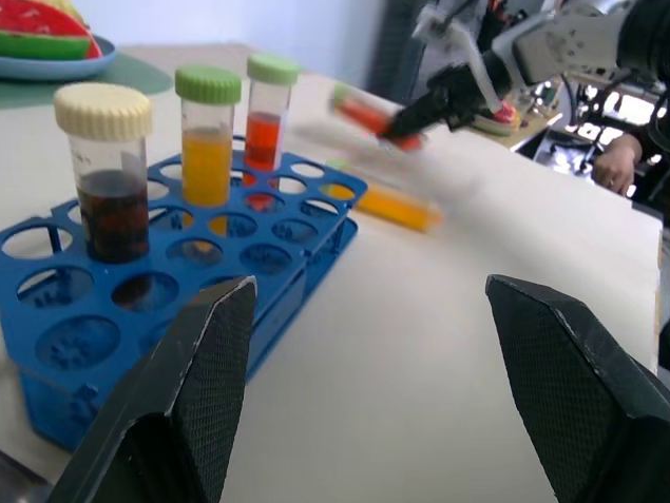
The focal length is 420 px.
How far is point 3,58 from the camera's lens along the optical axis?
420 mm

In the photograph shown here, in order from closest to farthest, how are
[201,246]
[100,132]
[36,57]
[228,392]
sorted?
[228,392] → [100,132] → [201,246] → [36,57]

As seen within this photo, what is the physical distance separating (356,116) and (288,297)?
0.334 m

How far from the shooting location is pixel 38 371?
0.137 metres

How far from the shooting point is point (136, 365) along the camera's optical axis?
6.5 cm

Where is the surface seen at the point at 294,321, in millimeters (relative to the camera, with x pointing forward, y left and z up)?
(253, 24, -42)

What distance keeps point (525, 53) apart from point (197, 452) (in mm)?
450

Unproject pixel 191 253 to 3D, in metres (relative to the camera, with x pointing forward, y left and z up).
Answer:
(0.223, 0.077, -0.001)

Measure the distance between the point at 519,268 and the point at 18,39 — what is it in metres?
0.546

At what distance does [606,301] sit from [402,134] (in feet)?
0.881

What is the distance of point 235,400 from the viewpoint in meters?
0.087

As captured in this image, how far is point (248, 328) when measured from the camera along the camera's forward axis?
9.9 cm

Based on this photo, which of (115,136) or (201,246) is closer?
(115,136)

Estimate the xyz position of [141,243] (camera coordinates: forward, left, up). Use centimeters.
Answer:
(19.5, 9.1, 0.4)

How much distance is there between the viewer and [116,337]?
0.161 metres

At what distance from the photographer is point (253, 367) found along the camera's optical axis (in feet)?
0.710

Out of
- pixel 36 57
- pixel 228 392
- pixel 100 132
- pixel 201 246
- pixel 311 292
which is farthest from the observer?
pixel 36 57

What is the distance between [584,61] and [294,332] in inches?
13.99

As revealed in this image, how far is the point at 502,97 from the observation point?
0.421 meters

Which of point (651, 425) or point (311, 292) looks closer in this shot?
point (651, 425)

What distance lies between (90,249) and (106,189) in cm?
3.4

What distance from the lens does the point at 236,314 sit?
90 mm

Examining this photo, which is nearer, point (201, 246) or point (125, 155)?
point (125, 155)
